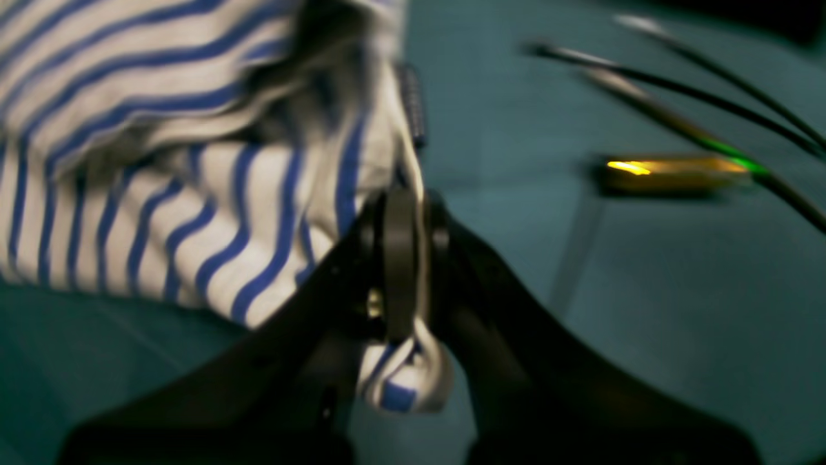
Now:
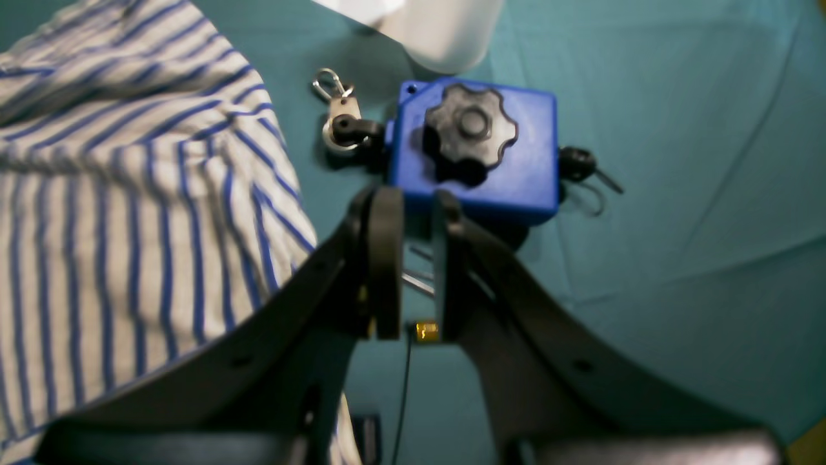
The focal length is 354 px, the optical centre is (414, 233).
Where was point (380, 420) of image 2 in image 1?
hidden
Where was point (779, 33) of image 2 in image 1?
out of view
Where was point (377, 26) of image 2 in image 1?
out of view
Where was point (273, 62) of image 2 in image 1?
out of view
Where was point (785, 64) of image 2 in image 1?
out of view
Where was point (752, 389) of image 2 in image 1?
out of view
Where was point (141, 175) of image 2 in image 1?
out of view
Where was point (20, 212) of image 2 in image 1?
out of view
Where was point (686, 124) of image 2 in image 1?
out of view
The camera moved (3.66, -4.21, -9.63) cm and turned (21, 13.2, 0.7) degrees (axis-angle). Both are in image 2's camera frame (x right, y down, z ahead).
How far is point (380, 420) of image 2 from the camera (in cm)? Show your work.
Match in image 1: hidden, so can't triangulate
Estimated depth ≈ 23.9 cm
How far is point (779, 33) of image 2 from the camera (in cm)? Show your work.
Match in image 1: out of view, so can't triangulate
Estimated depth ≈ 37.8 cm
